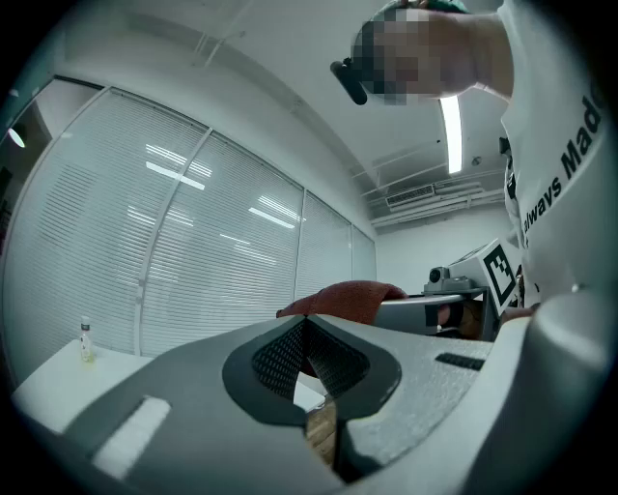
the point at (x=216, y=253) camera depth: 33.4 inches.
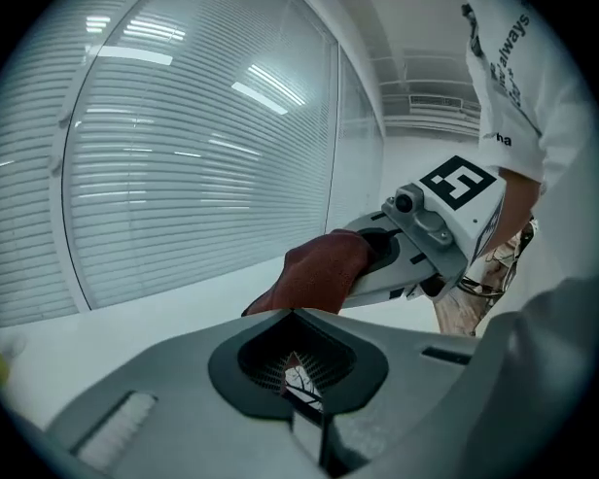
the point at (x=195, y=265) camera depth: 14.9 inches.
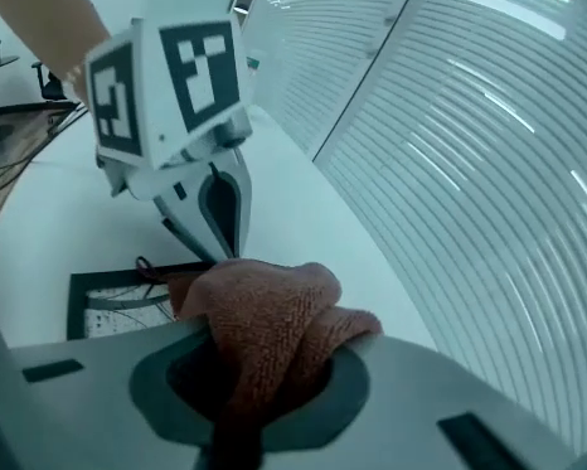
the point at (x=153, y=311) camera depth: 5.8 inches.
